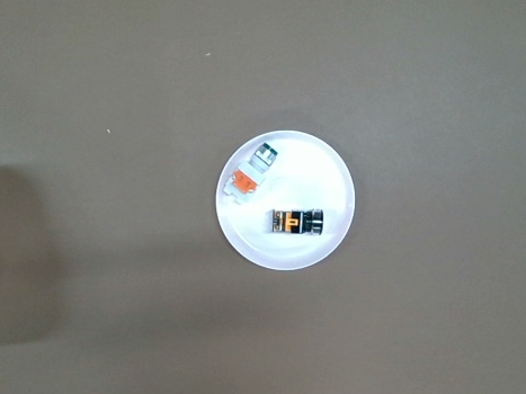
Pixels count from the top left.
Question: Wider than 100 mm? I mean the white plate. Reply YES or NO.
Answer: YES

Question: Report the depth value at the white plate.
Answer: ~585 mm

